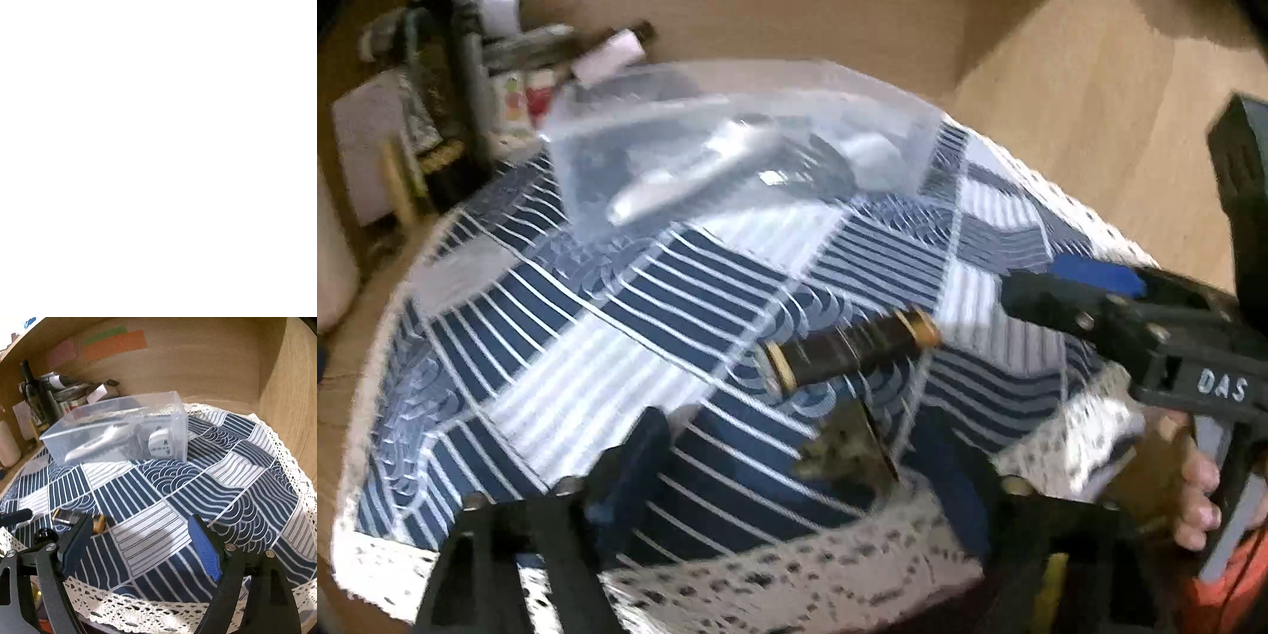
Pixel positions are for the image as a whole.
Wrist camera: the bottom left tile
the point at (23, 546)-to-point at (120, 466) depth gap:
11.0 centimeters.
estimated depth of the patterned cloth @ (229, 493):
16.5 centimeters.
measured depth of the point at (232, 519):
13.1 centimeters.
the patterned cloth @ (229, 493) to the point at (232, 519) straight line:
4.2 centimeters.
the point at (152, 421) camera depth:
19.1 centimeters.
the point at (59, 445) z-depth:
21.9 centimeters.
